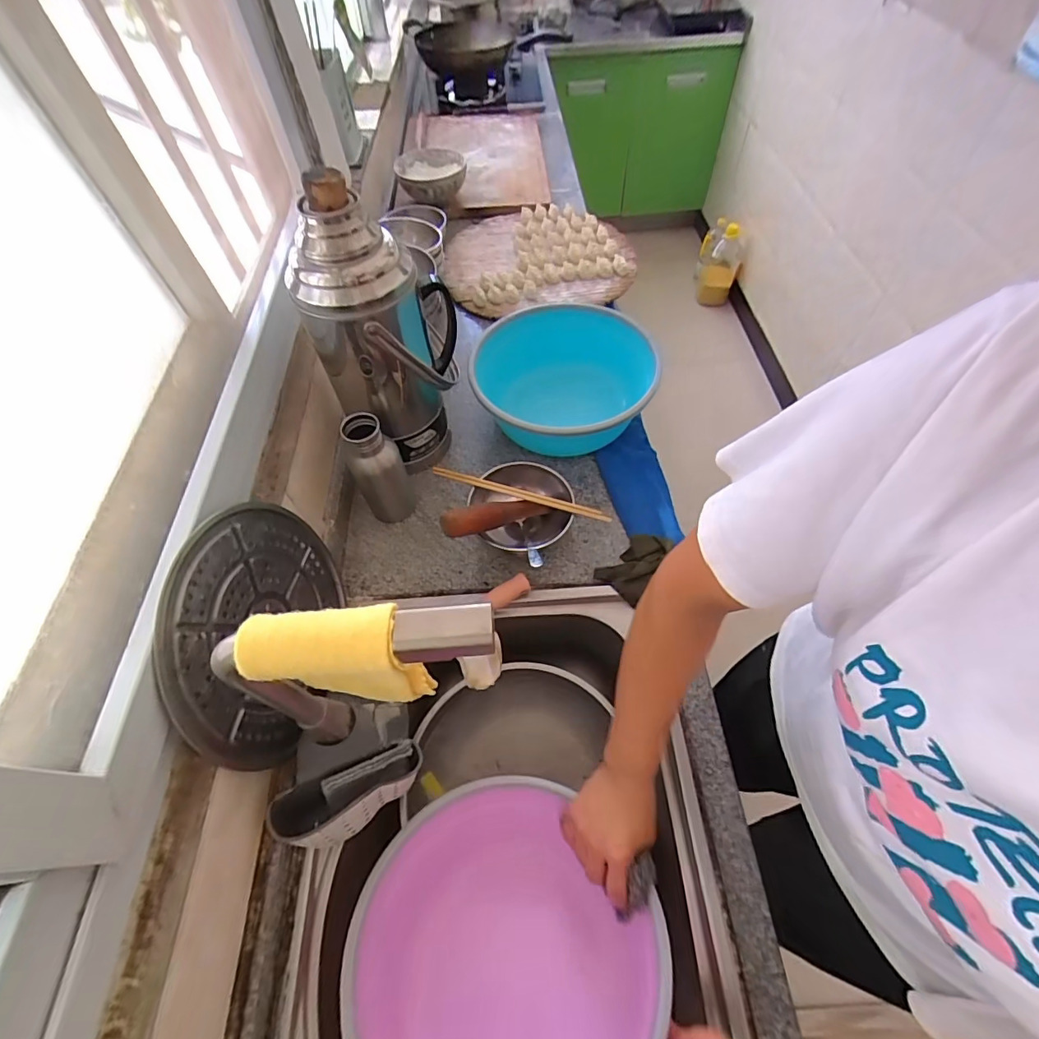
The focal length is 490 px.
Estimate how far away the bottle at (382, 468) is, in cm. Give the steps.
Edge pixels: (350, 414), (403, 521)
Real size ≈ 16.8 cm
Size in pixels = √((403 − 350)² + (521 − 414)²) = 119 px
Distance from the camera = focal length × real size / size in pixels = 490 × 16.8 / 119 = 69.2 cm
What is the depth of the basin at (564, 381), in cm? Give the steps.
Edge pixels: (468, 376), (660, 376)
Real size ≈ 31.6 cm
Size in pixels = 660 − 468 = 192 px
Distance from the camera = focal length × real size / size in pixels = 490 × 31.6 / 192 = 80.6 cm
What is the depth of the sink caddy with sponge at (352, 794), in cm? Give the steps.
Edge pixels: (268, 831), (420, 767)
Real size ≈ 16.8 cm
Size in pixels = √((420 − 268)² + (831 − 767)²) = 165 px
Distance from the camera = focal length × real size / size in pixels = 490 × 16.8 / 165 = 49.9 cm
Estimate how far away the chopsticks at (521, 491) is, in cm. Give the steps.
Edge pixels: (433, 471), (611, 518)
Real size ≈ 25.5 cm
Size in pixels = √((611 − 433)² + (518 − 471)²) = 184 px
Distance from the camera = focal length × real size / size in pixels = 490 × 25.5 / 184 = 67.9 cm
